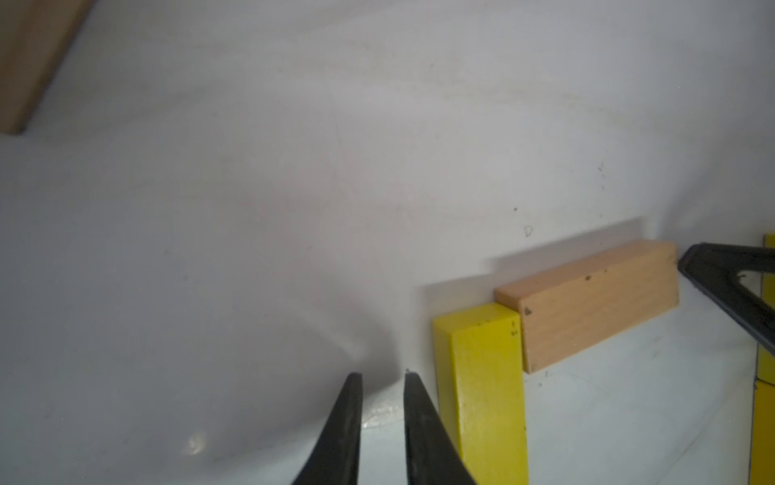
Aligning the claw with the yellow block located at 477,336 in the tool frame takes 3.2 cm right and 1.8 cm up.
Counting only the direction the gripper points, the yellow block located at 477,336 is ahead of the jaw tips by 0.6 cm.
